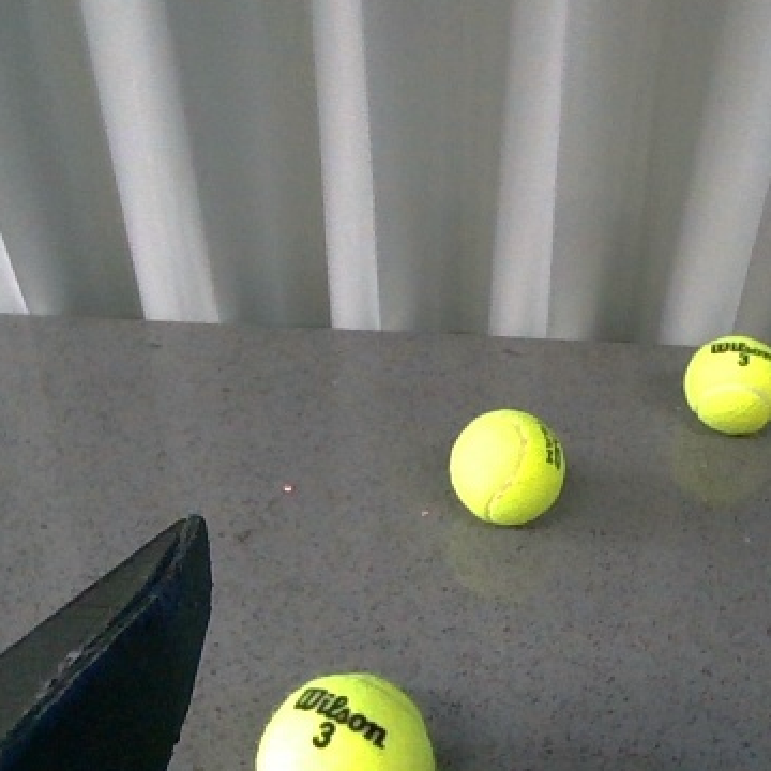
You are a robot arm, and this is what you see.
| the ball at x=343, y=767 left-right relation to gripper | Left |
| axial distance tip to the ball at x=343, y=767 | 12 cm |
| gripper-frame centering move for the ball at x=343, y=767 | Left 6 cm, down 21 cm |
